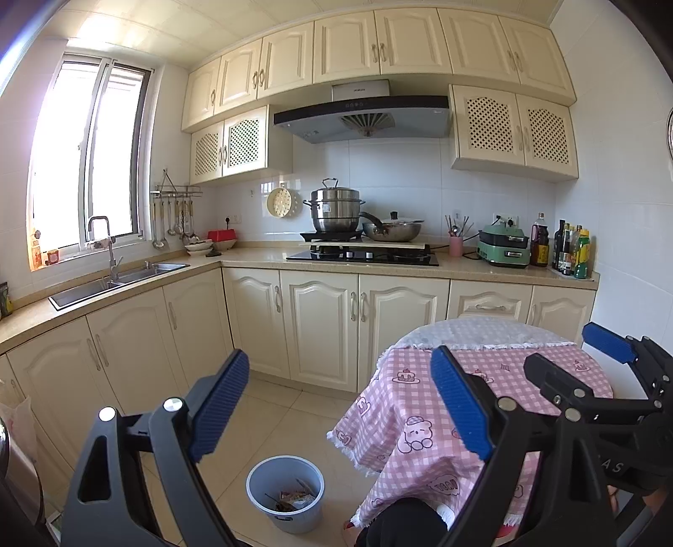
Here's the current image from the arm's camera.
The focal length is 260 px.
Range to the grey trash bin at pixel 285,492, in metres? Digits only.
0.72

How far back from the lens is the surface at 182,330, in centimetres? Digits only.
113

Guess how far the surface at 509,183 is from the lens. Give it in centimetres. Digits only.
130

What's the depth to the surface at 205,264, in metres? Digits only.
1.29

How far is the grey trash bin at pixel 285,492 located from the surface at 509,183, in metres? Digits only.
2.00

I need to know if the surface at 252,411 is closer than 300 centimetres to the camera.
Yes

